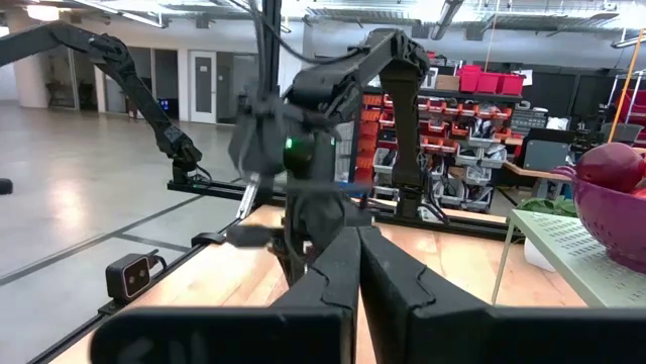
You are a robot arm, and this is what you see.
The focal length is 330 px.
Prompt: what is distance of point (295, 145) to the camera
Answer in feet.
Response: 1.0 feet

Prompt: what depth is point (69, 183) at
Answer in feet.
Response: 10.7 feet

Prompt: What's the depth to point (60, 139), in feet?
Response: 16.4 feet

